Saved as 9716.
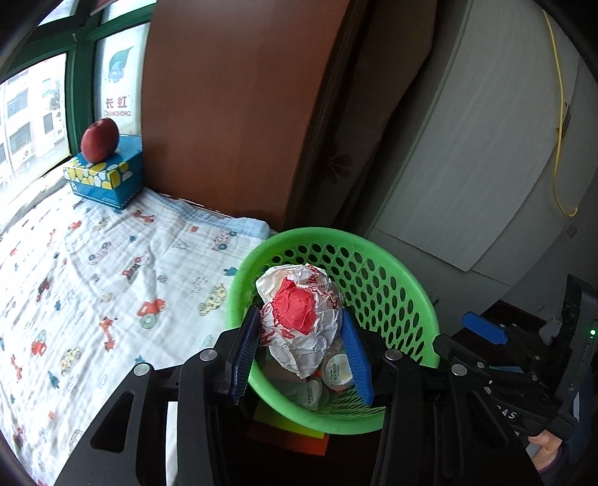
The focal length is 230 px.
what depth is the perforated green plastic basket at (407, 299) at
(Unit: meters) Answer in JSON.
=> {"value_m": 0.315}
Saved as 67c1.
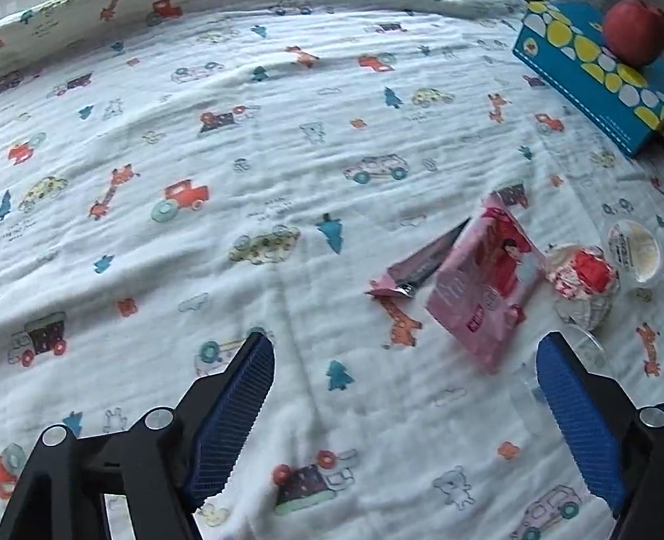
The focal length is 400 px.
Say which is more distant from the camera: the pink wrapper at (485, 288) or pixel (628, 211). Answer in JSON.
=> {"value": "pixel (628, 211)"}
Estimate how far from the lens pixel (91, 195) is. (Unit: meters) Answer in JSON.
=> {"value_m": 0.275}
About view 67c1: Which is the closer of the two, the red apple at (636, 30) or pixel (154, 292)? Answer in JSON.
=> {"value": "pixel (154, 292)"}
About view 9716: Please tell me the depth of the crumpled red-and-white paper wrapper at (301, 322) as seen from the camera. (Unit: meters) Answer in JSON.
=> {"value_m": 0.109}
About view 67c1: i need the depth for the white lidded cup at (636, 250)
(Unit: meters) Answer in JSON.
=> {"value_m": 0.261}
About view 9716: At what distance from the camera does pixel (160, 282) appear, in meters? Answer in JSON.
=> {"value_m": 0.267}
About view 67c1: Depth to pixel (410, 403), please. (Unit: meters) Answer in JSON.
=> {"value_m": 0.228}
